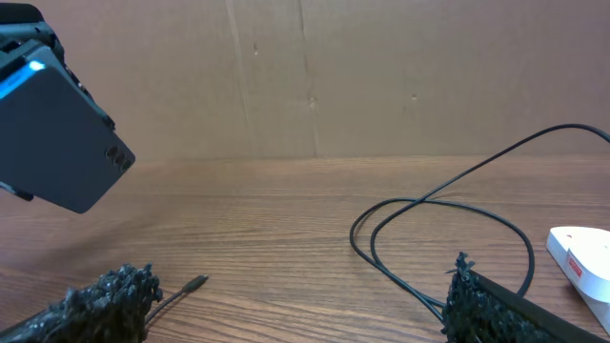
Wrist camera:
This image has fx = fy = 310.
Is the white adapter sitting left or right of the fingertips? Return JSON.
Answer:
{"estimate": "right"}
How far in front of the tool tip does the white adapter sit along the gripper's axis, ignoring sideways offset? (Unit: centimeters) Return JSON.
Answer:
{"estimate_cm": 18.5}
